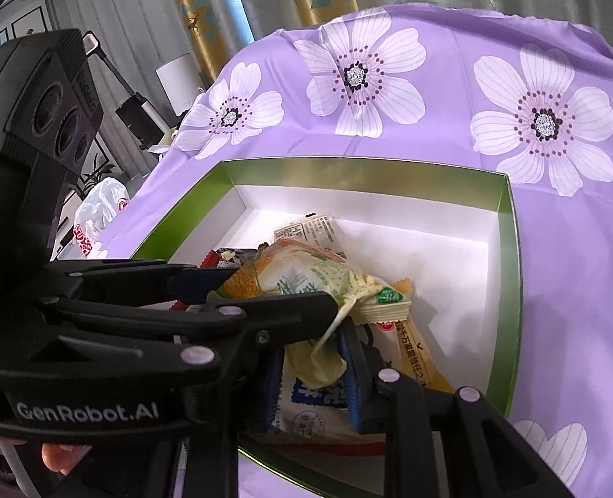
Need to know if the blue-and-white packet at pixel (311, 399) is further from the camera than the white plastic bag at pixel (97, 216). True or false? false
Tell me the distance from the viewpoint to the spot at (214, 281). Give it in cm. 13.1 centimetres
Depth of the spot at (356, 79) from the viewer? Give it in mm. 355 millimetres
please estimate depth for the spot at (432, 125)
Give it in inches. 13.0 inches
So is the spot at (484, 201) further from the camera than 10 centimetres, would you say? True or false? true
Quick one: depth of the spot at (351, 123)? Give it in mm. 405 millimetres
